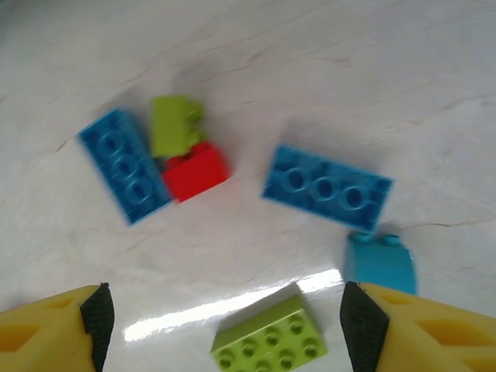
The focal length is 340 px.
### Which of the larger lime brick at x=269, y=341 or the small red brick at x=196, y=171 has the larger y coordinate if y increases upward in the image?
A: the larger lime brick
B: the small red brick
B

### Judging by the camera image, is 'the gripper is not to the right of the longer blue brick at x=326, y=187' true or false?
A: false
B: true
B

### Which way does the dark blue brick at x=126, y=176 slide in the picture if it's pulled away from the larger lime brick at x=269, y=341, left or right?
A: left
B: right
A

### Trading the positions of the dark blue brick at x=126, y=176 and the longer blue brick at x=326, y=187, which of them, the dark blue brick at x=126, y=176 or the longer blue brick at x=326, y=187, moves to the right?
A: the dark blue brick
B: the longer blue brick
A

